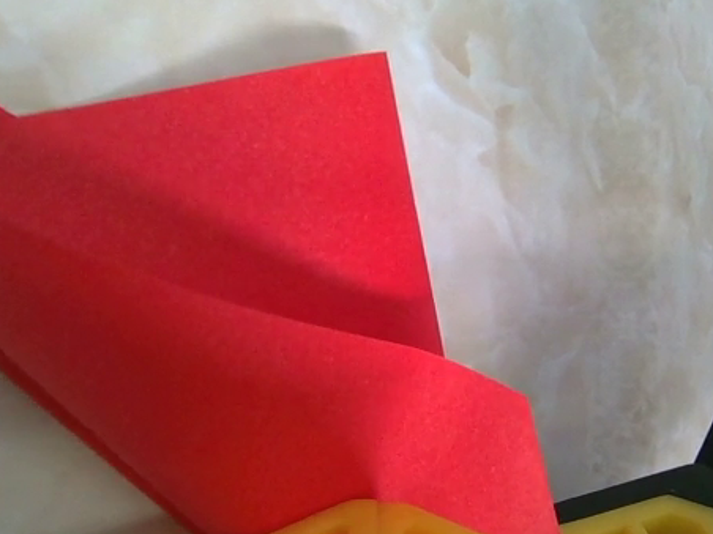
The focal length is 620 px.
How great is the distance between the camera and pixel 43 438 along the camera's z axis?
0.228 feet

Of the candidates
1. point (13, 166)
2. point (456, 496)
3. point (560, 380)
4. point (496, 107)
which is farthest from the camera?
point (560, 380)

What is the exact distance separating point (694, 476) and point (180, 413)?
3.72 inches

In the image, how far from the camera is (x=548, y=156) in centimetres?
15.6

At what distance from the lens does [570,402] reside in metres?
0.164

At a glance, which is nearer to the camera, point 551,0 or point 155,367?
point 155,367

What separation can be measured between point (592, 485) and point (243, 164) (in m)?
0.144

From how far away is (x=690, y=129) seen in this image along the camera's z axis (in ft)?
0.784

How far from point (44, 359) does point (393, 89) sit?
0.069m

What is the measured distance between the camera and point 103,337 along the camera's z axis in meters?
0.070

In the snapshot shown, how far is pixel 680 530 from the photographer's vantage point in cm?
10.2

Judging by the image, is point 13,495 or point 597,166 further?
point 597,166

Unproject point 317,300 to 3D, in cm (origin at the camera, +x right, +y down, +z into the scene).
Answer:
(-0.6, 0.5, 9.3)

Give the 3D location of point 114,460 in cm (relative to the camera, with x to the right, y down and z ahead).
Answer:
(-2.9, 2.4, 7.4)

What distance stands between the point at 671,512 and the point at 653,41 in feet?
0.548

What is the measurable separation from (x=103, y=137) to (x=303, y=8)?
0.042 m

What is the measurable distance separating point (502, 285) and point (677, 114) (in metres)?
0.137

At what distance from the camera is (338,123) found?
0.097 meters

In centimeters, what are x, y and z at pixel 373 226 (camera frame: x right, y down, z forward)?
(0.3, -0.7, 10.2)

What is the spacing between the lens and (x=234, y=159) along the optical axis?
8.4 cm

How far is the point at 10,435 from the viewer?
2.65 inches

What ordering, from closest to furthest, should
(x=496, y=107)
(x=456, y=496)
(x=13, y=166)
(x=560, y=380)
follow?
(x=13, y=166), (x=456, y=496), (x=496, y=107), (x=560, y=380)

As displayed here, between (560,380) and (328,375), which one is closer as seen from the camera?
(328,375)
